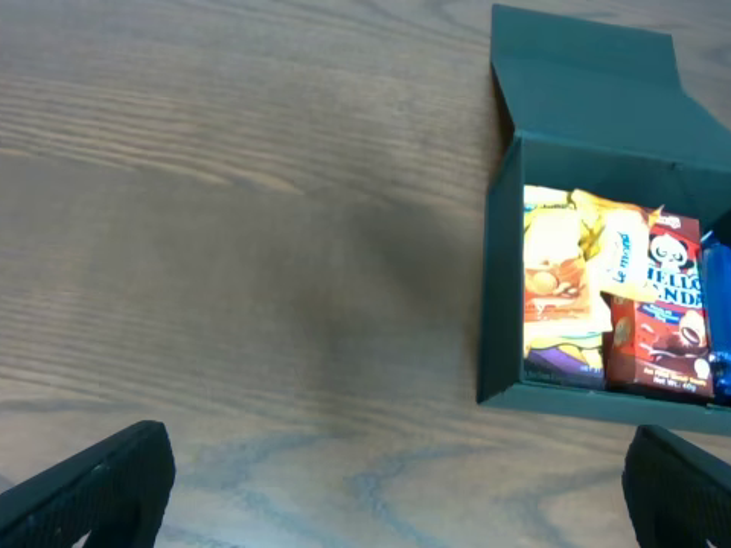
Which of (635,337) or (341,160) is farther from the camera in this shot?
(341,160)

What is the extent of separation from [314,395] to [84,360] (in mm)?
159

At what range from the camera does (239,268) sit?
0.381m

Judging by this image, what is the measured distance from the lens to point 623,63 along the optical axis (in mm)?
493

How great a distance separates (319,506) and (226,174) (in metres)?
0.263

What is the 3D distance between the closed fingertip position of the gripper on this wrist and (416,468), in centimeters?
25.6

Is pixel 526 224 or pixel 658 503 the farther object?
pixel 526 224

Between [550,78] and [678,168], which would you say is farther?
[550,78]

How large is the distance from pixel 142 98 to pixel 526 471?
432 mm

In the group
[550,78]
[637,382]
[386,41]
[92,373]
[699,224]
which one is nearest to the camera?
[637,382]

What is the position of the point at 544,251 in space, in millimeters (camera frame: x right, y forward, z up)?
(124, 335, 15)

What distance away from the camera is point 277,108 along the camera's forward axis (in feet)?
1.455

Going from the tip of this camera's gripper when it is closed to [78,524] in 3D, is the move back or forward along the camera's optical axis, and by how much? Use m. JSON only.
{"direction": "back", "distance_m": 0.022}

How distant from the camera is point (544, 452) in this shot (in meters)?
0.337

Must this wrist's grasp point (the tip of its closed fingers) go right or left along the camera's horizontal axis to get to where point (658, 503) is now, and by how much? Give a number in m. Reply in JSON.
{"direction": "right", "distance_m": 0.045}

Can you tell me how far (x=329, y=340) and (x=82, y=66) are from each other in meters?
0.334

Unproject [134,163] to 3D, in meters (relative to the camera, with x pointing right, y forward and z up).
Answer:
(-0.187, 0.413, 0.090)

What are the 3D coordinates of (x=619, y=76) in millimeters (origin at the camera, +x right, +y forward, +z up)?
(258, 484, 200)

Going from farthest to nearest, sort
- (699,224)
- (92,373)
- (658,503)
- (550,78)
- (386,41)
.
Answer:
1. (386,41)
2. (550,78)
3. (699,224)
4. (92,373)
5. (658,503)

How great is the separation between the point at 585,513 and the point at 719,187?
264mm

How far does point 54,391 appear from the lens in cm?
33.9

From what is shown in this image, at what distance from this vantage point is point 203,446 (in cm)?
33.0

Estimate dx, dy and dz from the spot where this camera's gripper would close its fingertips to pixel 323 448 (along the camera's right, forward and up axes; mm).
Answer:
(-32, 237, -83)

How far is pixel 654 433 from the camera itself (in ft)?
0.274

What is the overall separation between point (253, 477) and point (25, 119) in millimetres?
349

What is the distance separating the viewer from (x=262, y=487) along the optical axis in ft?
1.053

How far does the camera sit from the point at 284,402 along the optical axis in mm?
343
